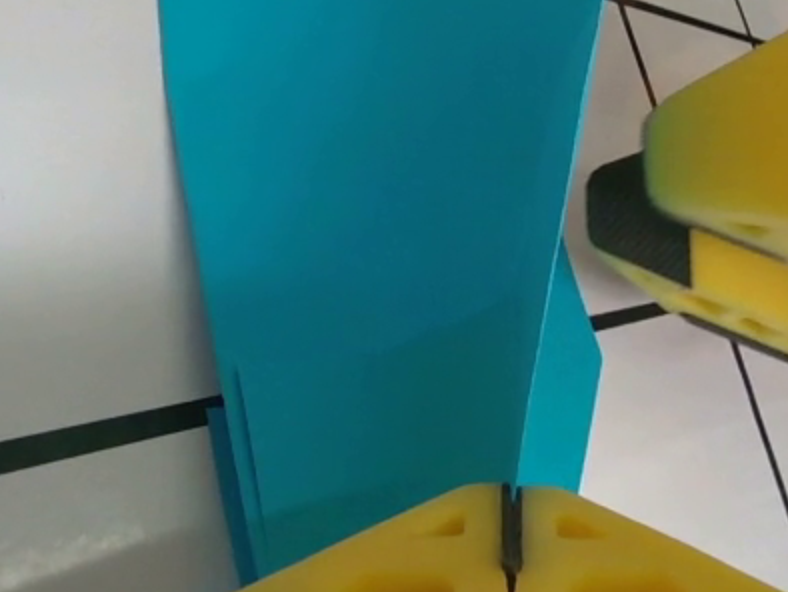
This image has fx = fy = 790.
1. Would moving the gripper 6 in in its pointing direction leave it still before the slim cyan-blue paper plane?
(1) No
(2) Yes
1
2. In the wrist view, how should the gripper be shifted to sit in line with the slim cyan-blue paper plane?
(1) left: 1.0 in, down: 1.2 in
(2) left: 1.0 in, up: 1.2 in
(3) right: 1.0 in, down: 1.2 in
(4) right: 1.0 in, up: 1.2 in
2
